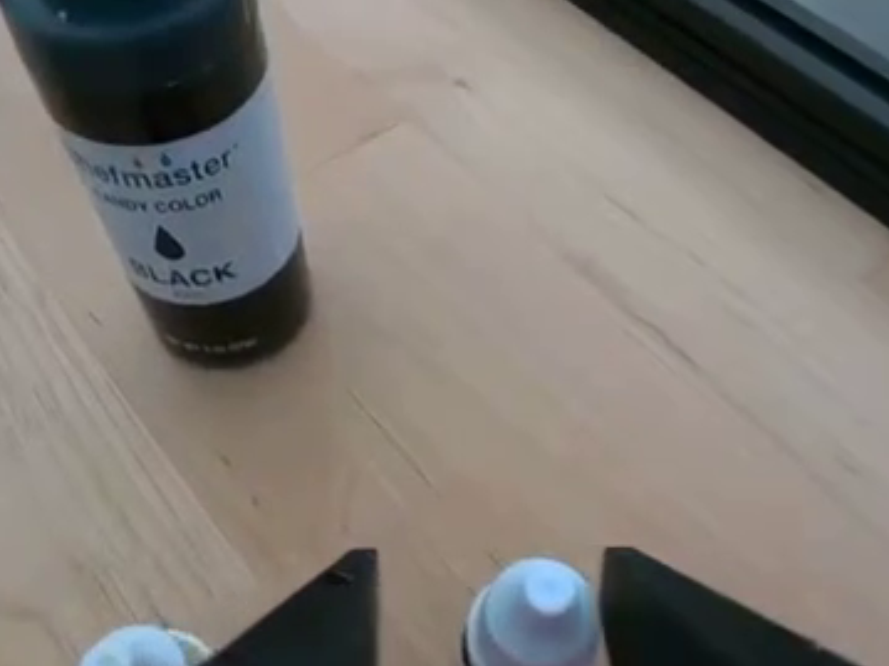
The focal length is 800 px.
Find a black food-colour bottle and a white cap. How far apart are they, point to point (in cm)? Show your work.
Black food-colour bottle: at (144, 58), depth ~ 10.2 cm
White cap: at (536, 615), depth ~ 9.5 cm
Gap across the image ~ 8.5 cm
Depth gap = 10.2 - 9.5 = 0.7 cm
Distance = sqrt(gap across the image**2 + depth gap**2) = sqrt(8.5**2 + 0.7**2) = 8.5 cm
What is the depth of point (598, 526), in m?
0.146
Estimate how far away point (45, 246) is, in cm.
18.2
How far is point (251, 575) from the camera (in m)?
0.143
